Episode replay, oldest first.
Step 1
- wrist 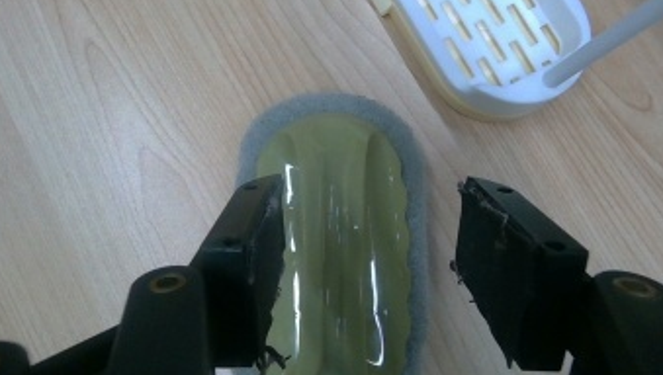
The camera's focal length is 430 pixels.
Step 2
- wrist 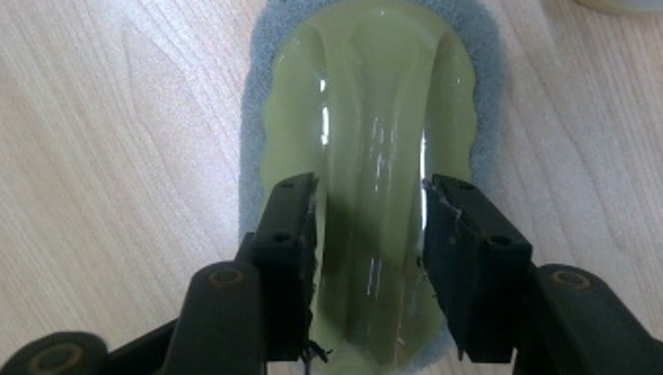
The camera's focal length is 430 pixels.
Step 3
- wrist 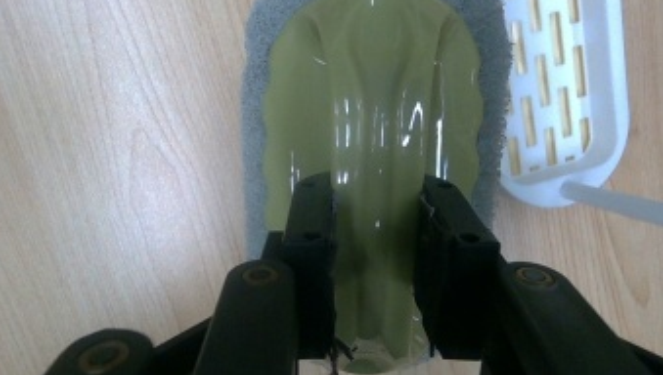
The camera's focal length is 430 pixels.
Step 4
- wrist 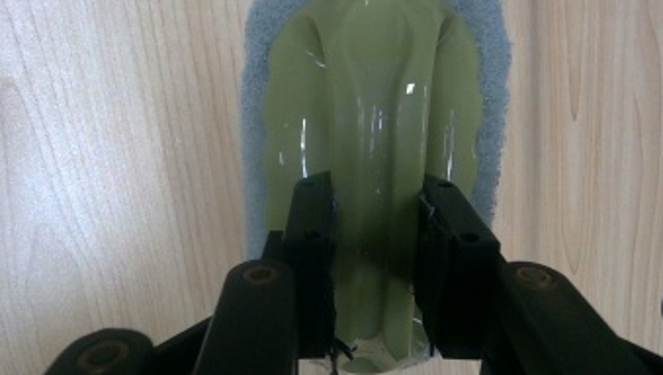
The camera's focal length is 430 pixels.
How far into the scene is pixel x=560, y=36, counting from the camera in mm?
239 millimetres.

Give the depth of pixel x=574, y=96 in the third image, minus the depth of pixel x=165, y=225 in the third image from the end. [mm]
26 millimetres.

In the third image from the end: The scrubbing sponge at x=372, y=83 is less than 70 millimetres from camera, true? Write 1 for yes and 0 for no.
0

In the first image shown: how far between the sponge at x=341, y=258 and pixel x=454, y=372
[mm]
85 millimetres.

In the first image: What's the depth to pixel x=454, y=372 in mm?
188 millimetres.

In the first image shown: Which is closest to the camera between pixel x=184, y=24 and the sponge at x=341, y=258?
The sponge at x=341, y=258.

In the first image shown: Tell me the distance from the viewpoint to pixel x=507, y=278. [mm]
82 millimetres.

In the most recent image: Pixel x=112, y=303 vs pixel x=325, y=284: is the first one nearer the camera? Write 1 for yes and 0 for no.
0

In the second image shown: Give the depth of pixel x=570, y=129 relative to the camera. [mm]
148 millimetres.

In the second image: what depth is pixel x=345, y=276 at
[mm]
115 millimetres.

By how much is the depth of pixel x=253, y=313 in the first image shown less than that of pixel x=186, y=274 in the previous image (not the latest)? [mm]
114 millimetres.

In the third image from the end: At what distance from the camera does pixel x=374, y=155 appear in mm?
110 millimetres.

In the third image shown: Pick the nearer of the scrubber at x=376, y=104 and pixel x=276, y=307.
Pixel x=276, y=307.

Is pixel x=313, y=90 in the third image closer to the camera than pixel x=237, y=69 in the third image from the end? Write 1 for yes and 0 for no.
1

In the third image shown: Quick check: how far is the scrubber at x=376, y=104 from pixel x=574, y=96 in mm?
137 millimetres.

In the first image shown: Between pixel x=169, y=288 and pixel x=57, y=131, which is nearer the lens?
Pixel x=169, y=288.

